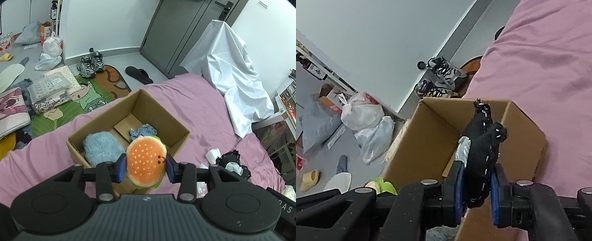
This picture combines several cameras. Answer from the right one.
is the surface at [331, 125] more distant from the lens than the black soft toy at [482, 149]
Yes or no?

yes

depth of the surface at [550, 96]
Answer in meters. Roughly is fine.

0.38 m

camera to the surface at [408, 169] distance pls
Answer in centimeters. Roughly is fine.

40 cm

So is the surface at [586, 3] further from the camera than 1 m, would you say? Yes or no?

no

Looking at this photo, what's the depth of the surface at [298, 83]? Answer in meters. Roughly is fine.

2.26 m

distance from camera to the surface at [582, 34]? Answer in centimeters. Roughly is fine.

39 cm

